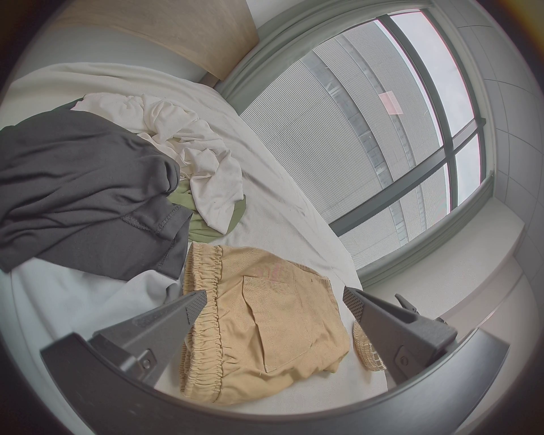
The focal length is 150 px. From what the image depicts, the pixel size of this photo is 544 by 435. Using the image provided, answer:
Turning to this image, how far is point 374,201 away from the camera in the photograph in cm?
124.1

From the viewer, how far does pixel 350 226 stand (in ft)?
4.35

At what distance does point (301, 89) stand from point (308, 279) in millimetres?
1293

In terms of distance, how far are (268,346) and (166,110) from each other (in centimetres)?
35.2

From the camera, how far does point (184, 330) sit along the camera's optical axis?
6.0 centimetres

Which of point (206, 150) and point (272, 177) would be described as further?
point (272, 177)

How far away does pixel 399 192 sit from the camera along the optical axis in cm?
108.3

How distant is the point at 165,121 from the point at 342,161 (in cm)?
133.9

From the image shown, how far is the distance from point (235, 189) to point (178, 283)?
0.677 ft

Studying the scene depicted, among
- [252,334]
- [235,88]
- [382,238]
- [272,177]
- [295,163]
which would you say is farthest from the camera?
[382,238]

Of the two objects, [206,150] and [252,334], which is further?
[206,150]

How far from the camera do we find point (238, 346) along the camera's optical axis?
0.12m

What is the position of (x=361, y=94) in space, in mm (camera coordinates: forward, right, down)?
(833, 715, -983)

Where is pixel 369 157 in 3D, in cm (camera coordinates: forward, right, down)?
(112.9, 90.1, -55.0)

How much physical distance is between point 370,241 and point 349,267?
0.86 m

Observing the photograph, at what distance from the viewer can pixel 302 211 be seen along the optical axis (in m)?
0.73

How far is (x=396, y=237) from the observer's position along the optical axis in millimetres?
1551

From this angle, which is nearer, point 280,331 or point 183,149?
point 280,331

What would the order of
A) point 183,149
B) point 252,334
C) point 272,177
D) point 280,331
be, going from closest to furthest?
point 252,334
point 280,331
point 183,149
point 272,177

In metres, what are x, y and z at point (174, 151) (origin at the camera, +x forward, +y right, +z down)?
(0.179, -0.142, -0.098)

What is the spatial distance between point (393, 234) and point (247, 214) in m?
2.03

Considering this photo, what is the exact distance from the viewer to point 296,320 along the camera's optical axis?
0.699 feet

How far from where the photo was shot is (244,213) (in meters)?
0.32
